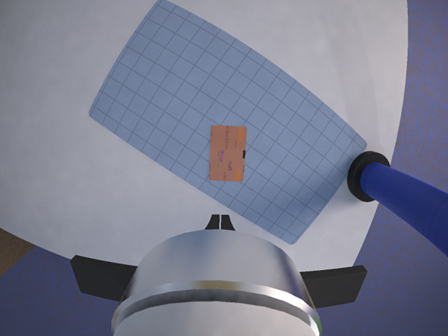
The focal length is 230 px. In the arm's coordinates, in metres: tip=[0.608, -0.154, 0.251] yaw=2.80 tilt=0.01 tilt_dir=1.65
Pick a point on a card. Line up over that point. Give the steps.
Card: at (227, 153)
Spot straight below the gripper: (221, 157)
Offset right in the image ≈ 0.008 m
Offset up in the image ≈ 0.007 m
Image right, in the arm's axes = (cos(yaw), sin(yaw)) = (cos(2.80), sin(2.80)) = (-0.942, 0.335)
Image up, in the arm's axes = (-sin(yaw), cos(yaw)) = (-0.335, -0.942)
Move = offset right × image right + offset up × image up = 0.008 × (-0.942, 0.335) + 0.007 × (-0.335, -0.942) = (-0.010, -0.004) m
Target = tip + move = (0.608, -0.154) + (-0.010, -0.004) = (0.598, -0.158) m
Distance to move = √((-0.010)² + (-0.004)²) = 0.011 m
Lined up to begin with (within 0.02 m)? 0.011 < 0.02, so yes
